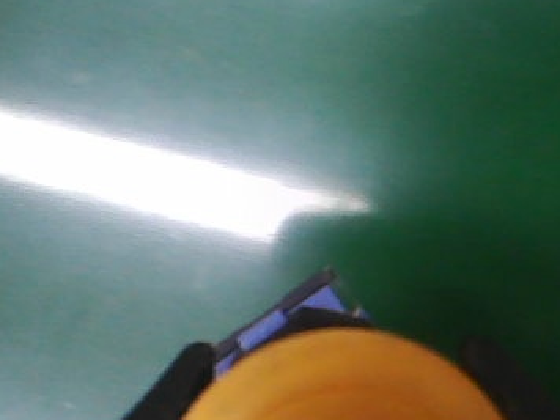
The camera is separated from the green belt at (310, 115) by two hundred two millimetres.
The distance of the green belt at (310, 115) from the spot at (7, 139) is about eighty millimetres.
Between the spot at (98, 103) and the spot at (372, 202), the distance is seventy-six millimetres.
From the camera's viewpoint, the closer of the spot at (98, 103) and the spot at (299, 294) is the spot at (299, 294).
